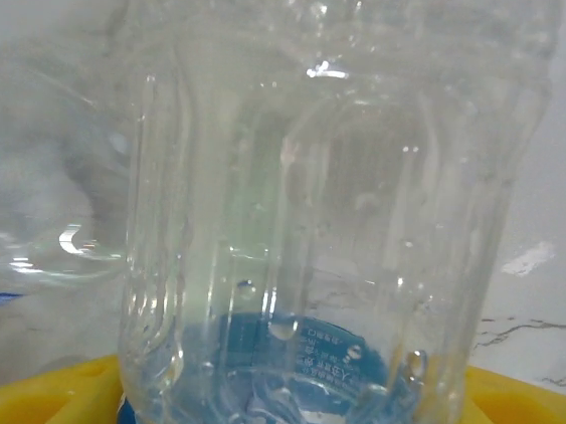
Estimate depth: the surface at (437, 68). 11.8cm.
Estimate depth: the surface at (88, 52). 13.8cm.
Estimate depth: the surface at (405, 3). 12.1cm.
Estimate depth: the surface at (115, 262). 14.3cm.
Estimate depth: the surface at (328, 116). 12.1cm.
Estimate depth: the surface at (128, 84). 13.7cm.
